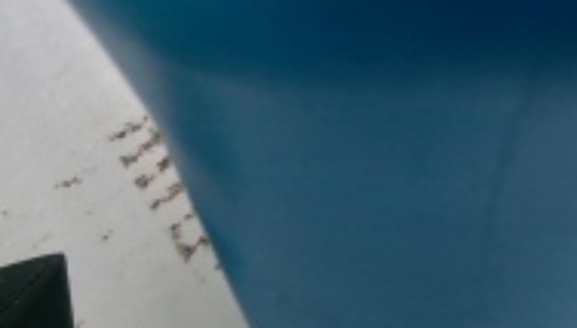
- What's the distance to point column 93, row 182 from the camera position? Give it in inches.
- 8.7 inches.
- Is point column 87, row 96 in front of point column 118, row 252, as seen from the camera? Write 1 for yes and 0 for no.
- 0
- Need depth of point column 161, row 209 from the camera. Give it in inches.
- 8.3 inches.
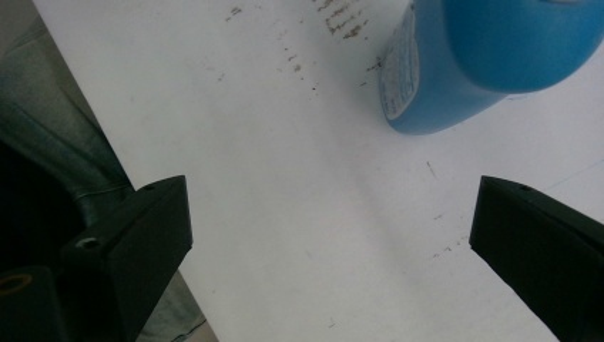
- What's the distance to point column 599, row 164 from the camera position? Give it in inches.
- 9.4 inches.
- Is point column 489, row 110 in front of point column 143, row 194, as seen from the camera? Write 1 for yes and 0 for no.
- 0
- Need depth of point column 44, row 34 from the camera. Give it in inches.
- 15.9 inches.
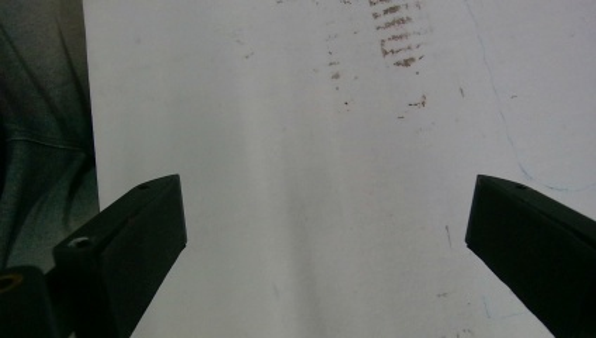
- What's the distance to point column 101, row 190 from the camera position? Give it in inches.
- 8.4 inches.
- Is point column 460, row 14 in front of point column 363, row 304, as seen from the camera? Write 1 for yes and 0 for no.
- 0
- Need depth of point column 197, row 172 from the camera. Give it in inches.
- 8.5 inches.
